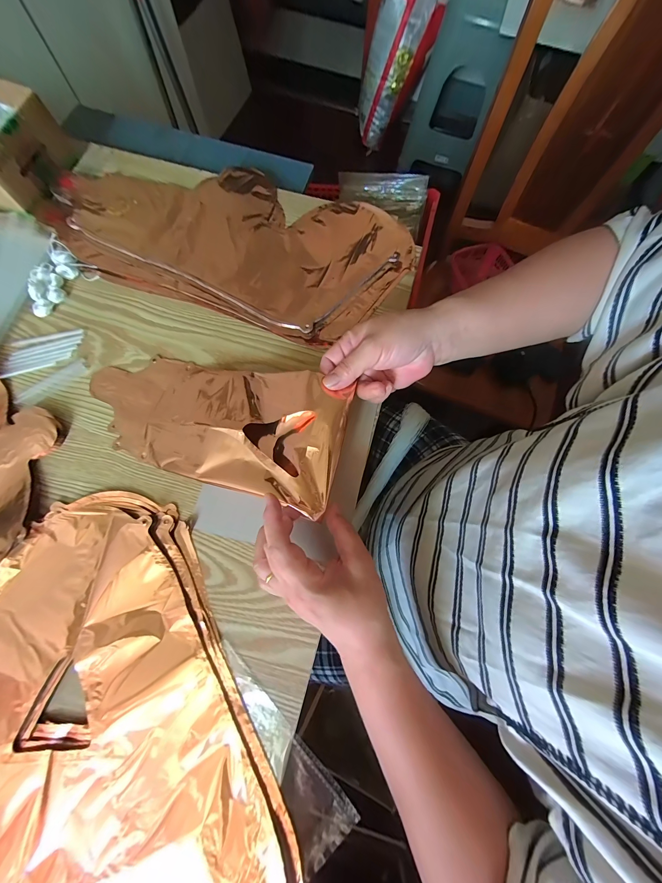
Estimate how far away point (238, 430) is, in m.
0.300
